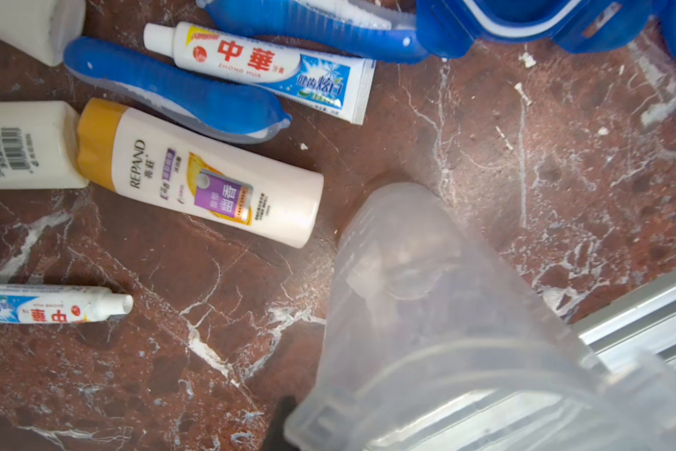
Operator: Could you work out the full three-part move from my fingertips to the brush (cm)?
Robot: left: 6.6 cm, up: 6.5 cm and forward: 11.0 cm
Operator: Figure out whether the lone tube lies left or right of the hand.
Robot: left
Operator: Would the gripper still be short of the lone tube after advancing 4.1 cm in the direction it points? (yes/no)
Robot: yes
